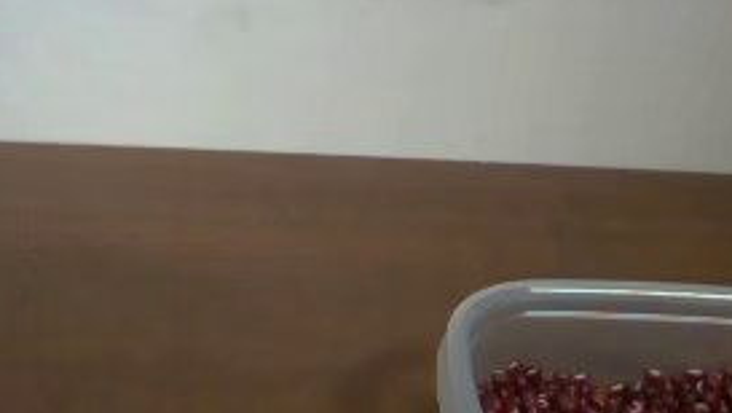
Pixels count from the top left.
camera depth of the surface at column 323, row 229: 53 cm
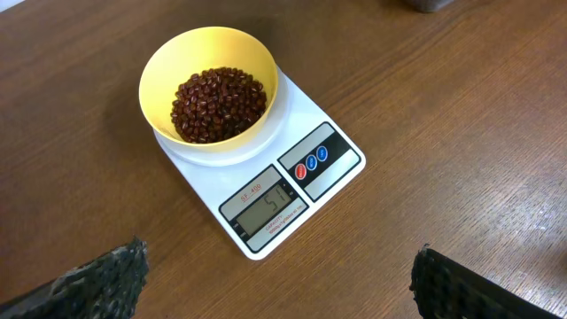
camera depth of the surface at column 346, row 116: 33 cm
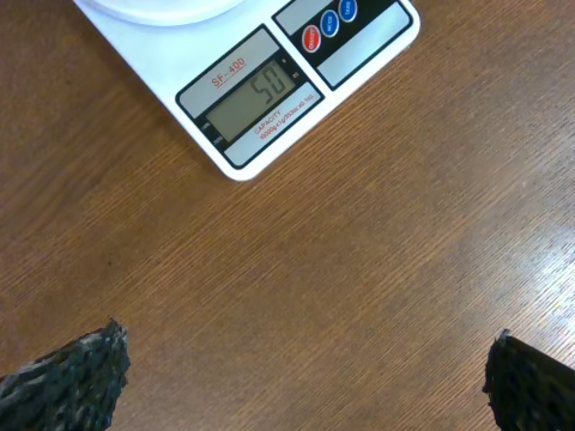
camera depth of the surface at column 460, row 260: 24 cm
